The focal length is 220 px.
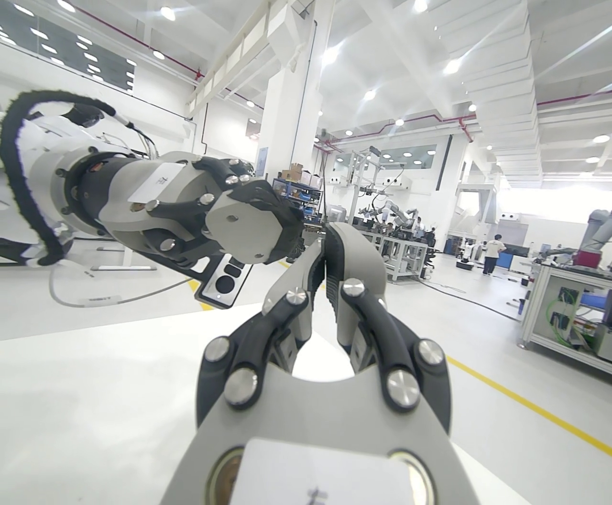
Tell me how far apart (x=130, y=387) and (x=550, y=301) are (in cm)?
328.5

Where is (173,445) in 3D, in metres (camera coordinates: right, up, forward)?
(-0.182, -0.252, 0.256)

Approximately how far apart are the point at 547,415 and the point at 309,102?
19.916 feet

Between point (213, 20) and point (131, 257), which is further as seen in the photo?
point (213, 20)

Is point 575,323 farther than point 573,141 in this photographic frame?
No

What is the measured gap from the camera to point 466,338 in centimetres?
225.4

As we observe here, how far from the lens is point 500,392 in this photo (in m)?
1.55

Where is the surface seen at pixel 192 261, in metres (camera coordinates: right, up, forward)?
(-0.086, -0.016, 0.139)

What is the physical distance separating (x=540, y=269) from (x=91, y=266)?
4602 millimetres

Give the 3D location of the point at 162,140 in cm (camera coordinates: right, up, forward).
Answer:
(-435.0, 258.0, 572.7)

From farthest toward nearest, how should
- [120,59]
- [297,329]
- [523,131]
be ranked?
[120,59], [523,131], [297,329]

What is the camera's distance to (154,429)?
10.57 inches

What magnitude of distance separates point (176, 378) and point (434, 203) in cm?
654.6

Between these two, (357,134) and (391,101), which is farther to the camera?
(357,134)

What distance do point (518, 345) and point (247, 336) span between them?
3.41m

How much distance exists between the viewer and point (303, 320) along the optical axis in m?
0.08

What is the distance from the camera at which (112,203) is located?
0.458 ft

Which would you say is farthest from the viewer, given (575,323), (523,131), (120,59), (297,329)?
(120,59)

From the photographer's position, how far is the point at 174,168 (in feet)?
0.49

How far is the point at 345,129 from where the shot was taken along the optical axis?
21.650 feet

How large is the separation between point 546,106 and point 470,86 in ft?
5.66

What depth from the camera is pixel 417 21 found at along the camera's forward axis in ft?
11.53

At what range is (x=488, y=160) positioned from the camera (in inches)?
238.19
